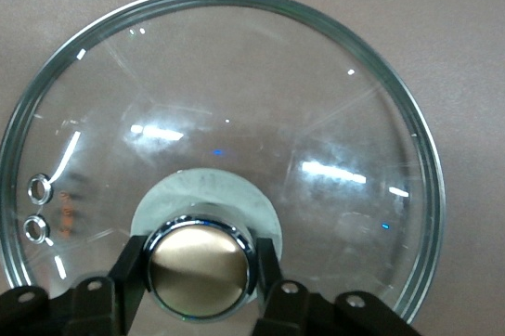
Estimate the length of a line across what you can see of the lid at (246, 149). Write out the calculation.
Actual size ≈ 23.3 cm
Endpoints: (5, 133), (438, 163)
Size in the image = sqrt((438 - 5)^2 + (163 - 133)^2) = 434 px
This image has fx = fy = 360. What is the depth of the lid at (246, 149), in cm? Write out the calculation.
Distance = focal length * actual size / size in the image = 360 * 23.3 / 434 = 19.3 cm
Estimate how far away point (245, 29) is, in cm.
19.0
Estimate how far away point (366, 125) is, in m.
0.20
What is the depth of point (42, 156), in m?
0.20
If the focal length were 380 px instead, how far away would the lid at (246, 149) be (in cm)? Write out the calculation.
Distance = focal length * actual size / size in the image = 380 * 23.3 / 434 = 20.4 cm
